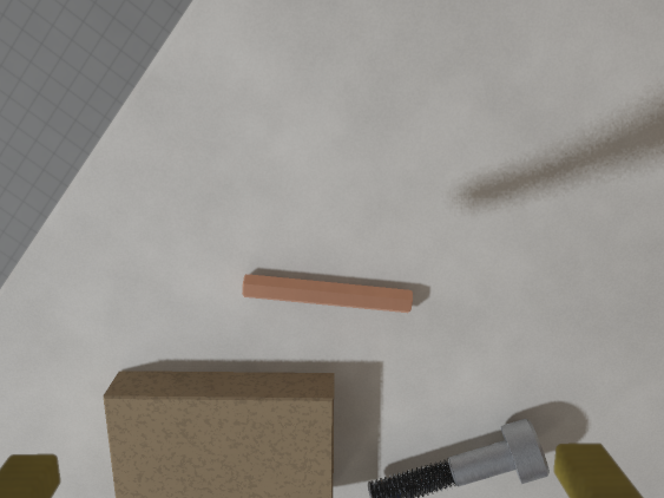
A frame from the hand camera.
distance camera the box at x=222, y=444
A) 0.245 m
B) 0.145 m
A
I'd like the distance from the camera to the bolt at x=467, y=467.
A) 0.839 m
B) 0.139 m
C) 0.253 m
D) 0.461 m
C
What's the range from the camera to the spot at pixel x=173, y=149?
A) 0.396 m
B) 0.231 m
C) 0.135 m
B
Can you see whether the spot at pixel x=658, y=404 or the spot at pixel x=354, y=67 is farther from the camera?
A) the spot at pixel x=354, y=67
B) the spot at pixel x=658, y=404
B
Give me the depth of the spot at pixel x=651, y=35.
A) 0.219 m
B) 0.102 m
A
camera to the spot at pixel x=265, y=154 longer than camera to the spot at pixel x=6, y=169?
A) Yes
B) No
B
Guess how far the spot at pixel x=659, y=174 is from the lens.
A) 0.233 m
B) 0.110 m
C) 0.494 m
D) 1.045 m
A
